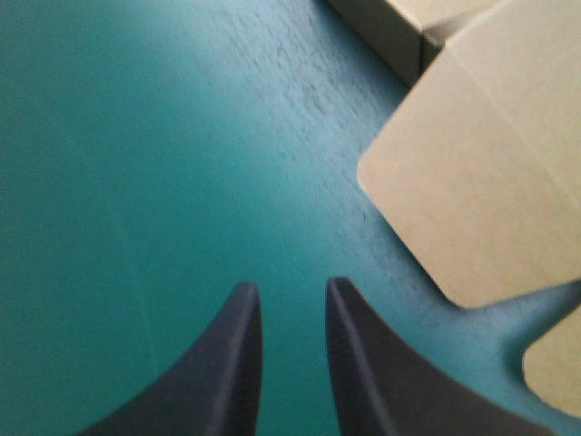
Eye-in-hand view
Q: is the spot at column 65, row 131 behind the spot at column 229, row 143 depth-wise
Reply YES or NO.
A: YES.
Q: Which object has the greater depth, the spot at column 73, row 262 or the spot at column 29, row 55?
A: The spot at column 29, row 55.
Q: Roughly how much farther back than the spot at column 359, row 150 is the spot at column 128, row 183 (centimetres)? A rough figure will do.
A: 6 centimetres.
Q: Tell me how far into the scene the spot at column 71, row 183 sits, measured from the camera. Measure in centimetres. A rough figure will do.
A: 47 centimetres.
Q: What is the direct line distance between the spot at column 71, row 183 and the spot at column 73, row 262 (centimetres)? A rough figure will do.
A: 9 centimetres.
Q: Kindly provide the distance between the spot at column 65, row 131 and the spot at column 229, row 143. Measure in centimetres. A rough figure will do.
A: 20 centimetres.
